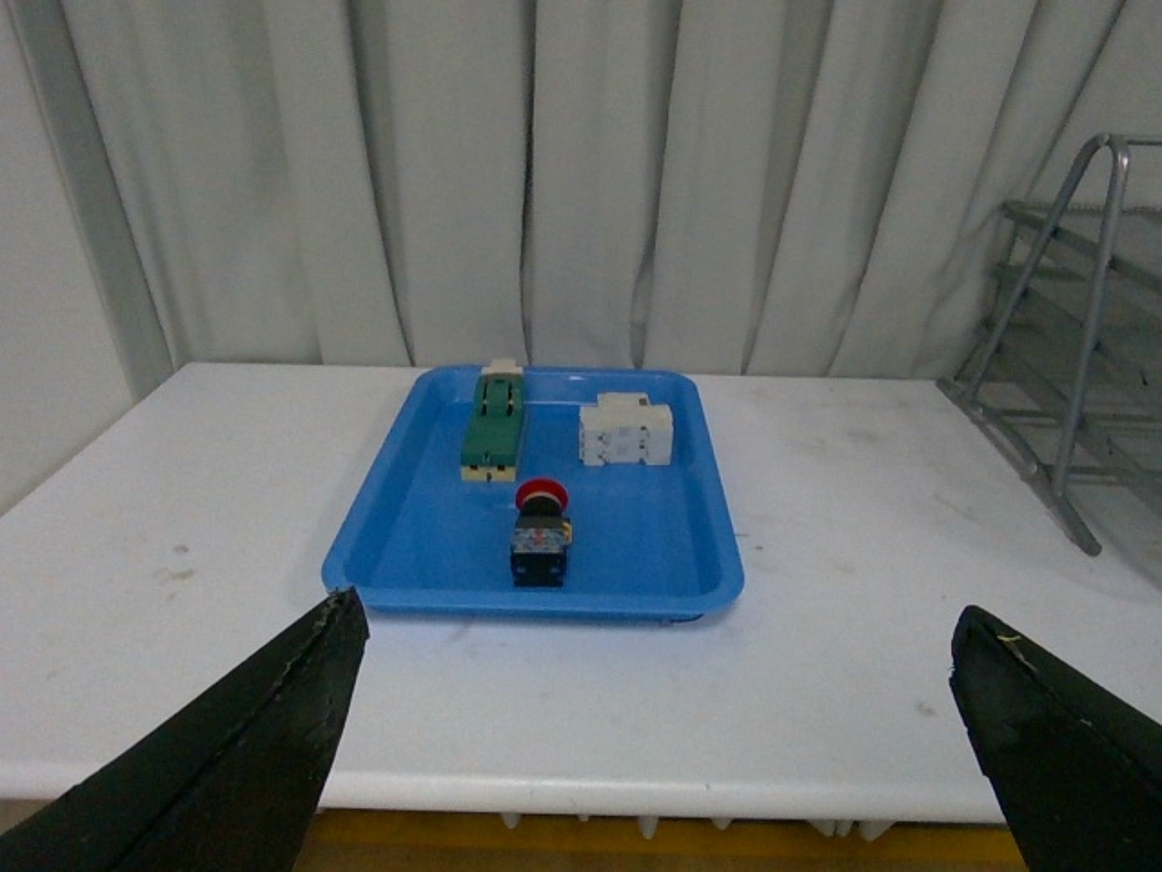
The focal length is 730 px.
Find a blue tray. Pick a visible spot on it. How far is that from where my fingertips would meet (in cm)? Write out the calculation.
Where the fingertips would meet: pixel (644, 599), depth ~ 10.2 cm
Blue tray: pixel (654, 565), depth ~ 50.6 cm
Ahead = object depth - fingertip depth = 50.6 - 10.2 = 40.4 cm
Right of the fingertips ~ 4.3 cm
Down from the fingertips ~ 6.2 cm
Straight-line distance = sqrt(ahead**2 + right**2 + down**2) = sqrt(40.4**2 + 4.3**2 + 6.2**2) = 41.1 cm
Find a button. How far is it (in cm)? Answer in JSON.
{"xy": [540, 531], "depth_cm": 47.8}
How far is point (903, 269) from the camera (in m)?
0.670
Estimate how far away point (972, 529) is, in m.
0.553
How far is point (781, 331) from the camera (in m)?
0.725
